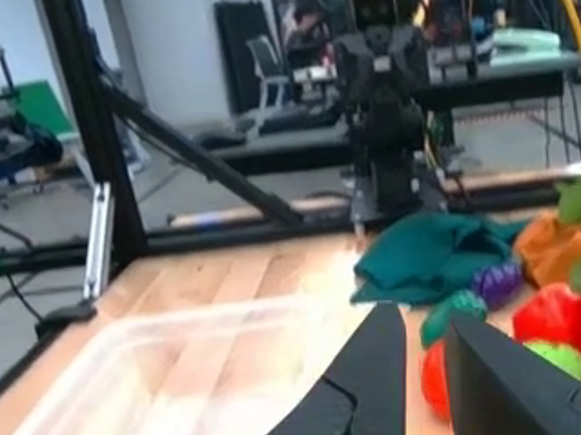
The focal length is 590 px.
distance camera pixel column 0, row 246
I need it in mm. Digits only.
885
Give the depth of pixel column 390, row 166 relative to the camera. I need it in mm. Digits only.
737
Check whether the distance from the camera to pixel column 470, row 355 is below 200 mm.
yes
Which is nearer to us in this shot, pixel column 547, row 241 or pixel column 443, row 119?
pixel column 547, row 241
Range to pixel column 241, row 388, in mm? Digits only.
460
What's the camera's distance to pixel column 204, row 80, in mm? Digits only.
4767
